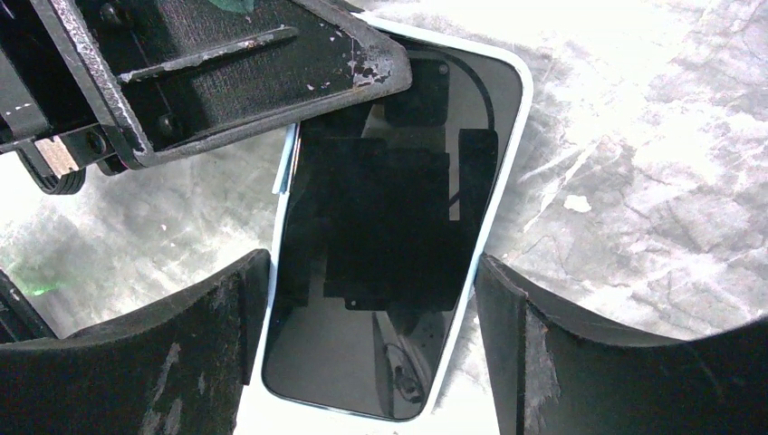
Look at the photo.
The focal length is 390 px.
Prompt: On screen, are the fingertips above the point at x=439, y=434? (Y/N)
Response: Y.

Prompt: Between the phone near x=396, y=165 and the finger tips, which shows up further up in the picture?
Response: The phone near x=396, y=165.

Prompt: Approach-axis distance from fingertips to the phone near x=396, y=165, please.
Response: 2.1 cm.

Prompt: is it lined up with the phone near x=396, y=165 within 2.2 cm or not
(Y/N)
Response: N.

